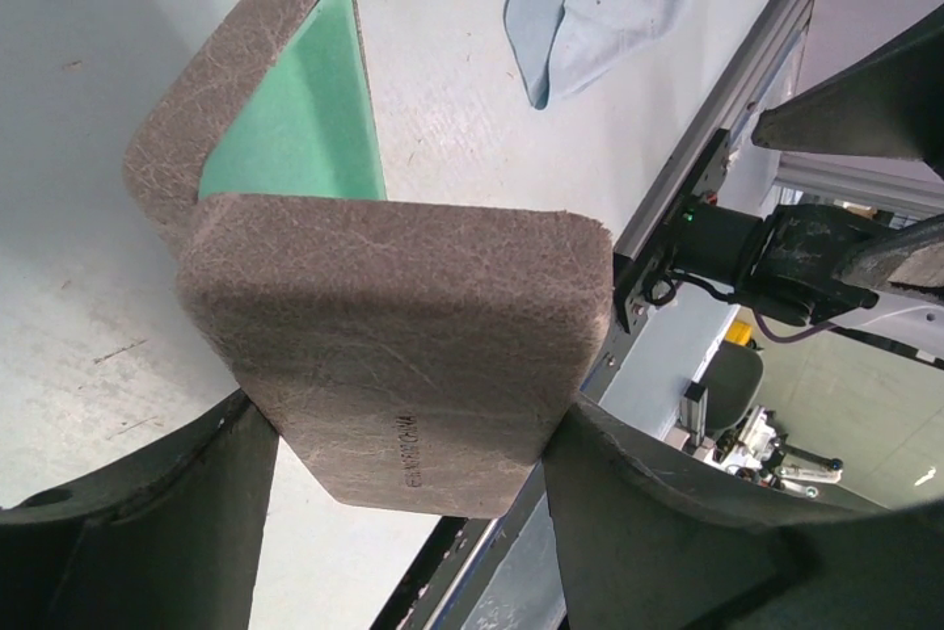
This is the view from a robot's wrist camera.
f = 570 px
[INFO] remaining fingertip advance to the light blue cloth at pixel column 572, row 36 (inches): 8.1
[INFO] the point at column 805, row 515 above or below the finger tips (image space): below
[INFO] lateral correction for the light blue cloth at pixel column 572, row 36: right
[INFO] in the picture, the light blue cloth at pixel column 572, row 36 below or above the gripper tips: above
